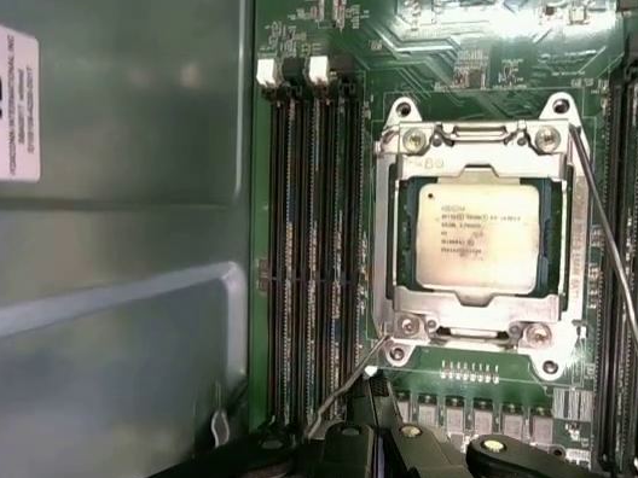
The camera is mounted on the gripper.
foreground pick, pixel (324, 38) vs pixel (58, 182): pixel (58, 182)
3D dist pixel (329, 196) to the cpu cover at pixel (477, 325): 7 cm
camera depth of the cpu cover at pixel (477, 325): 17 cm
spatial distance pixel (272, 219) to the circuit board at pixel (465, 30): 10 cm
